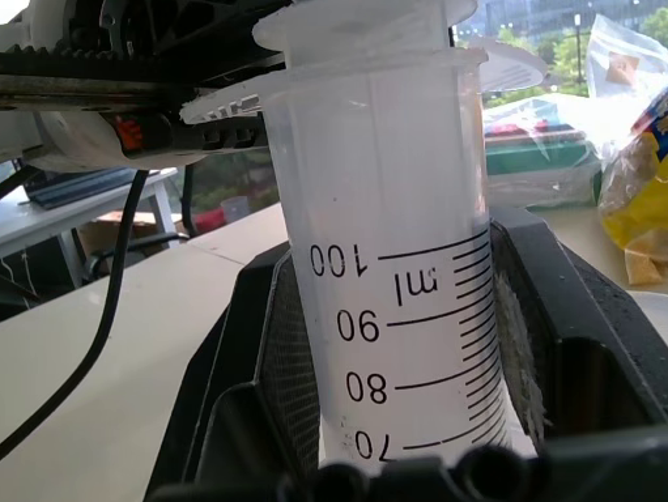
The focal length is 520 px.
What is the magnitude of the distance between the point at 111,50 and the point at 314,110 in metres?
0.077

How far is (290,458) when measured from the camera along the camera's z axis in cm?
6.6

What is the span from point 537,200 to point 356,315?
463 millimetres

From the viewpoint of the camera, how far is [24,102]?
0.112 metres

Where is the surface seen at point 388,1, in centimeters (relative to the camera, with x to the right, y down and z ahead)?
(0.8, -3.4, 7.0)

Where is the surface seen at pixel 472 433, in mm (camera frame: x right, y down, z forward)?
(22, 28, 82)

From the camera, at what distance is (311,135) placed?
7.4 centimetres

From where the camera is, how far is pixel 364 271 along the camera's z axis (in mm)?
77

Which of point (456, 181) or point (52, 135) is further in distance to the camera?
point (52, 135)

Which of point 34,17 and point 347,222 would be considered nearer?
point 347,222

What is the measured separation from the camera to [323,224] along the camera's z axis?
78 millimetres

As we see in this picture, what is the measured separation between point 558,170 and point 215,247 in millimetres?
371

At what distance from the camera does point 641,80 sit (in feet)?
1.442

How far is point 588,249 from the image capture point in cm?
42.3

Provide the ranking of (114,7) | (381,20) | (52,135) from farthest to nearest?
(52,135), (114,7), (381,20)

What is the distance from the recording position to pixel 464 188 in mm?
77

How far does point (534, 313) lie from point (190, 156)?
124 mm

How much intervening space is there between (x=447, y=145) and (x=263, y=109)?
0.028 metres

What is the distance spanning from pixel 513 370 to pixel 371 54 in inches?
2.01

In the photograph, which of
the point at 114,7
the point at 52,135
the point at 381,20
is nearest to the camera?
the point at 381,20

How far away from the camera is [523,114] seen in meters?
0.496

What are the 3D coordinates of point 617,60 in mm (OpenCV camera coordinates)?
(245, -164, 437)
